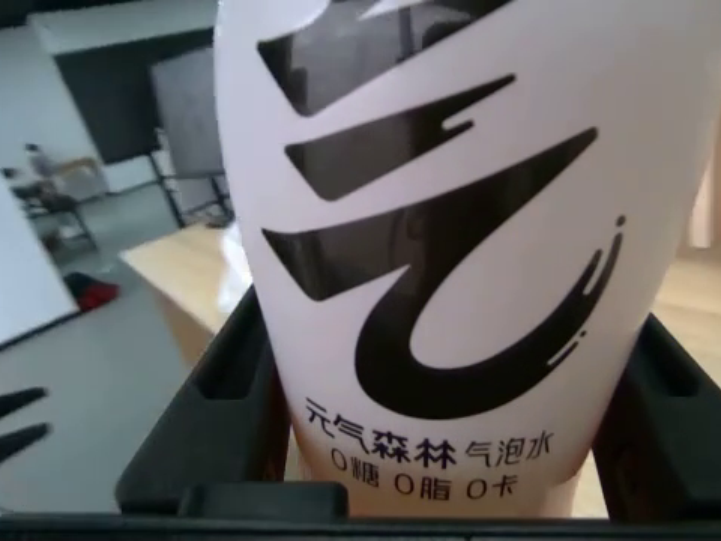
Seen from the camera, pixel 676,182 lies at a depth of 5.5 centimetres.
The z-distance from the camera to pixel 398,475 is 7.6 centimetres.
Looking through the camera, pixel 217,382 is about 8.7 centimetres away.
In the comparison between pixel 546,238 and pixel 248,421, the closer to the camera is pixel 546,238.
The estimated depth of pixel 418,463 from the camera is 7.3 centimetres.
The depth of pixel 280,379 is 8.6 centimetres.
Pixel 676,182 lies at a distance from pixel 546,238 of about 1.7 centimetres.
